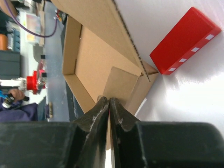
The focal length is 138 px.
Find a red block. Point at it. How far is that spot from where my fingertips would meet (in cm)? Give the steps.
Where the fingertips would meet: pixel (108, 100), depth ≈ 14.9 cm
Red block: pixel (184, 40), depth ≈ 11.9 cm
Forward = object depth − fingertip depth = 11.9 − 14.9 = -3.0 cm
Right of the fingertips ≈ 6.6 cm
Down from the fingertips ≈ -5.6 cm
Total distance = √(forward² + right² + down²) = √((-3.0)² + 6.6² + (-5.6)²) = 9.2 cm
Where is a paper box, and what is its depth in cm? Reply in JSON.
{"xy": [90, 49], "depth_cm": 26.7}
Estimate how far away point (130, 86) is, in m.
0.13
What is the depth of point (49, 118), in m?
0.68
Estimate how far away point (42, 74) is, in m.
0.80
